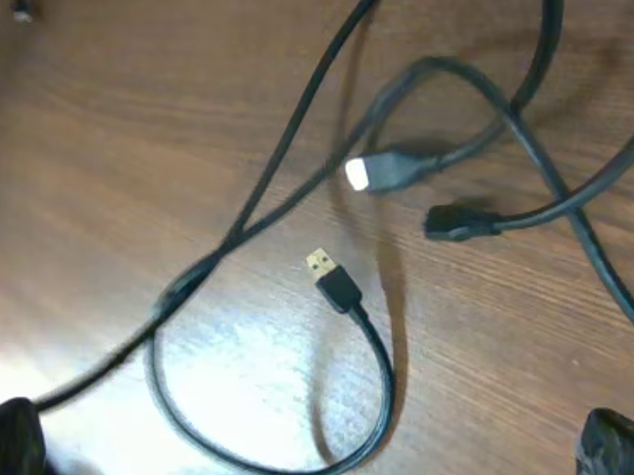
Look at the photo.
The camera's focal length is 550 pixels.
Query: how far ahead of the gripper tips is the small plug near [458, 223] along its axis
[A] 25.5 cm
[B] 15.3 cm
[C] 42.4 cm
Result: [B] 15.3 cm
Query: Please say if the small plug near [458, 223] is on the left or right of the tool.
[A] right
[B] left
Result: [A] right
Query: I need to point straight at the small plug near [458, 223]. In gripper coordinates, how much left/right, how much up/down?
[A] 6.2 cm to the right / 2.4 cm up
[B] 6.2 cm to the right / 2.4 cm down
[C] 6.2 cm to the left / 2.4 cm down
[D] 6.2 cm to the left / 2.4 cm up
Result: [B] 6.2 cm to the right / 2.4 cm down
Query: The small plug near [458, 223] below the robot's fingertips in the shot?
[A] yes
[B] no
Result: [B] no
